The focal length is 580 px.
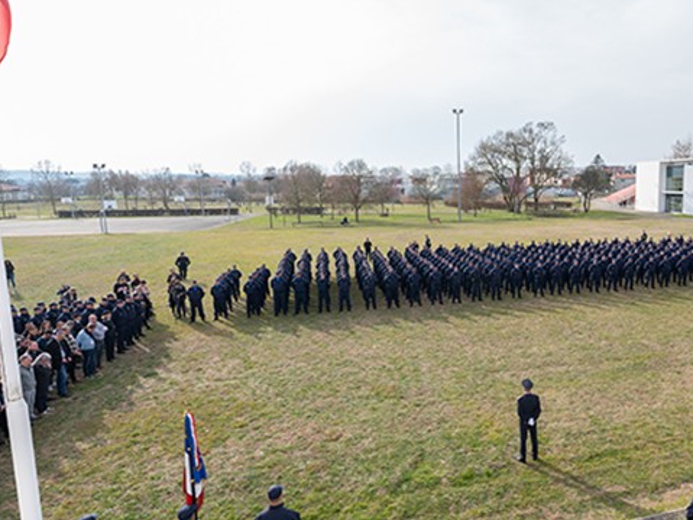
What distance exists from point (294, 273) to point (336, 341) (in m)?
5.34

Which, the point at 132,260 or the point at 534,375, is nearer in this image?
the point at 534,375

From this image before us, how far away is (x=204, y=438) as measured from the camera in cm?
993

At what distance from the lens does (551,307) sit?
678 inches

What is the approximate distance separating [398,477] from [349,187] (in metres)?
50.5

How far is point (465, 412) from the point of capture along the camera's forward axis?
9.96 m

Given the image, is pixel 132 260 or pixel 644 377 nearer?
pixel 644 377

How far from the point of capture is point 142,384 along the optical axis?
12.8 metres

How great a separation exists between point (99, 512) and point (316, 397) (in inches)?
168

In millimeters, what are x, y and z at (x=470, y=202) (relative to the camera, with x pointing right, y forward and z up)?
(13739, 61774, 6343)

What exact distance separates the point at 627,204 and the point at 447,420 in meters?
72.2

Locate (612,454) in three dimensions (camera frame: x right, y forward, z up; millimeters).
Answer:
(3938, 7929, -2883)

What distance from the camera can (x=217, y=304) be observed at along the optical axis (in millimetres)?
17945

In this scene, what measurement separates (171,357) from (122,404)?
117 inches

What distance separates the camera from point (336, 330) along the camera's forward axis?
53.0ft

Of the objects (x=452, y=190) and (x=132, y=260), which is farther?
(x=452, y=190)

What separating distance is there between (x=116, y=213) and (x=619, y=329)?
6805 centimetres

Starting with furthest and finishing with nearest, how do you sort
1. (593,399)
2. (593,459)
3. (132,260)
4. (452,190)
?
(452,190)
(132,260)
(593,399)
(593,459)

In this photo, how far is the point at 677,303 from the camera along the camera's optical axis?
54.8 ft

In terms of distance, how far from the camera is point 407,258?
890 inches

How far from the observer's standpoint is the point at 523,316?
16.4 metres

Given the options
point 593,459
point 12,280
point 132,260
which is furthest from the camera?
point 132,260

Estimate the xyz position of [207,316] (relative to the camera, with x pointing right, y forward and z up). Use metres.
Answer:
(-4.14, 18.78, -1.76)
